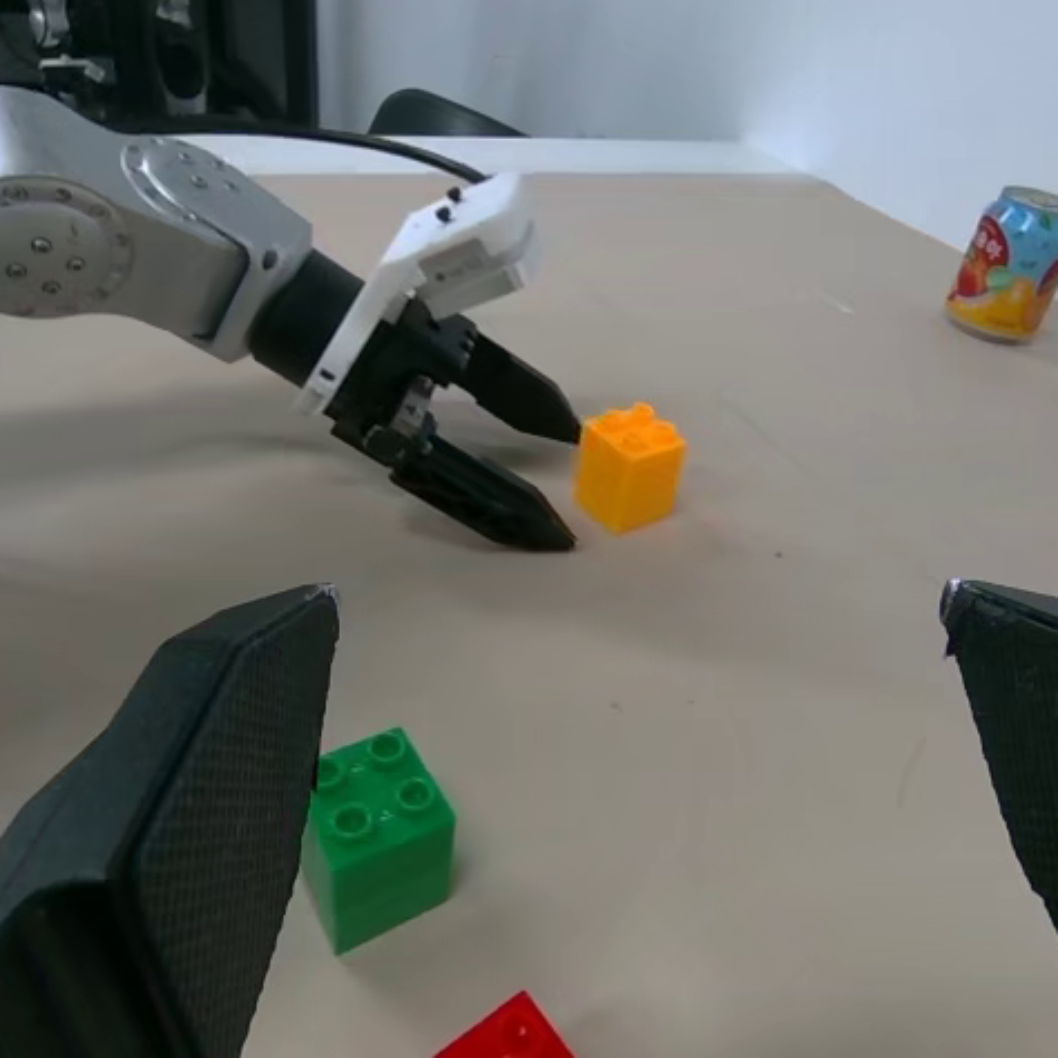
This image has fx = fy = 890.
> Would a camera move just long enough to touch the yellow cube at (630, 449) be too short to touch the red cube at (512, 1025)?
No
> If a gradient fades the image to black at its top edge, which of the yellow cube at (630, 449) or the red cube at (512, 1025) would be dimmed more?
The yellow cube
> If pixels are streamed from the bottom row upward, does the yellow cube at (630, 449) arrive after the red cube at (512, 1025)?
Yes
